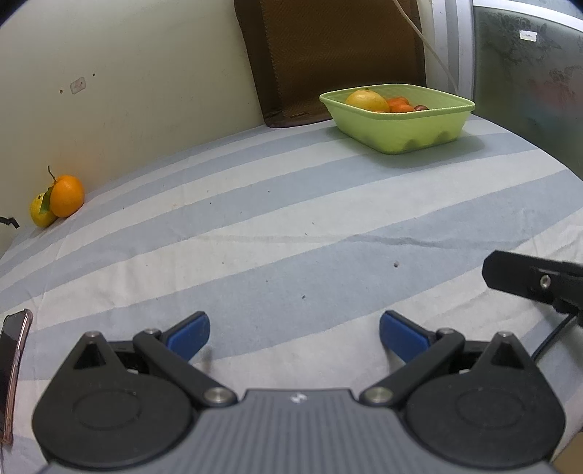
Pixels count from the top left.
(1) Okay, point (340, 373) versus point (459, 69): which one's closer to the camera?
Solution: point (340, 373)
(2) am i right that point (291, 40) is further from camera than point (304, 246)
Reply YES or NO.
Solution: YES
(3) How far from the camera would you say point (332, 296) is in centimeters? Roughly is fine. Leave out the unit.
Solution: 16
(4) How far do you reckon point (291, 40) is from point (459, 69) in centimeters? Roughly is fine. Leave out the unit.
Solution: 36
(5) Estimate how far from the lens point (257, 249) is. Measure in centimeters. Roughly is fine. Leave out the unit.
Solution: 20
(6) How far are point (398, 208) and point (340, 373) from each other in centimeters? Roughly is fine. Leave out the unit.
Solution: 14
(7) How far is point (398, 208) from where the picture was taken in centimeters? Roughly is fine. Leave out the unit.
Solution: 21
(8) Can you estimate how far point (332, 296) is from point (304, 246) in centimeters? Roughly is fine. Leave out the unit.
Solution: 5
